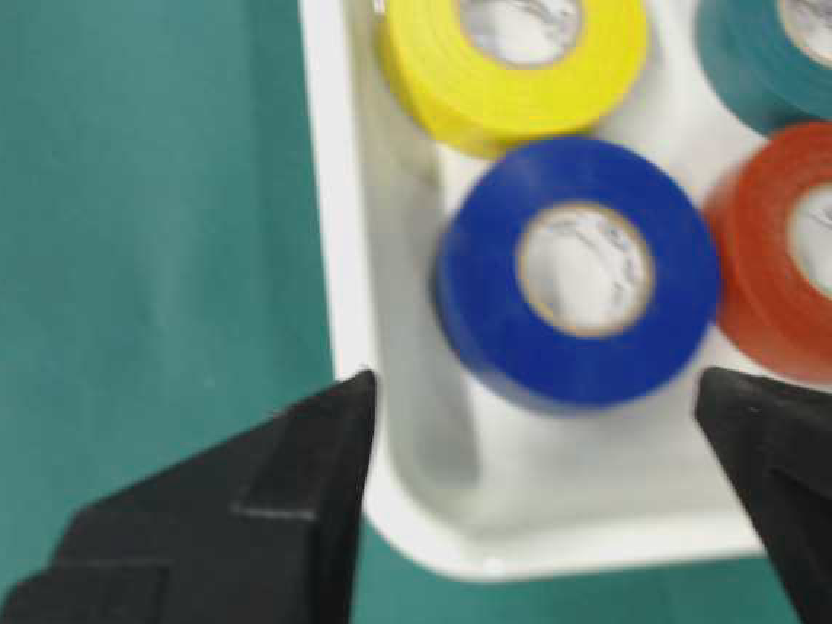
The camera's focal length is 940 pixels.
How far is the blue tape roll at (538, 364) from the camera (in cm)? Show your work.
Real size ≈ 7.5 cm
Edges: (502, 392), (653, 166)
Apparent size = sqrt((653 - 502)^2 + (392 - 166)^2) = 272 px
Depth = focal length * real size / apparent size = 940 * 7.5 / 272 = 25.9 cm
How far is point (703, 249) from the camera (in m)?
0.254
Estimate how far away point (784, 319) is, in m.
0.252
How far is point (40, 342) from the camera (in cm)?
24.6
